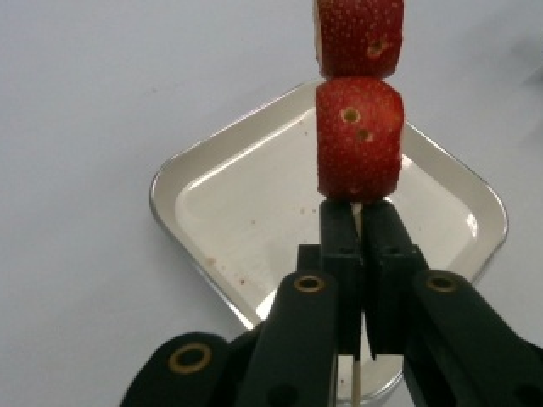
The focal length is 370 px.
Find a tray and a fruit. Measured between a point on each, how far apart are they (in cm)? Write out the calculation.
Tray: pixel (236, 199), depth ~ 20.2 cm
Fruit: pixel (358, 104), depth ~ 8.3 cm
Difference in the image plane ~ 5.7 cm
Depth difference = 20.2 - 8.3 = 11.9 cm
Total distance = sqrt(difference in the image plane**2 + depth difference**2) = sqrt(5.7**2 + 11.9**2) = 13.2 cm
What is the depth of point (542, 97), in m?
0.296
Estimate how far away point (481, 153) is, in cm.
25.2
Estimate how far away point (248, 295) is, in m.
0.175
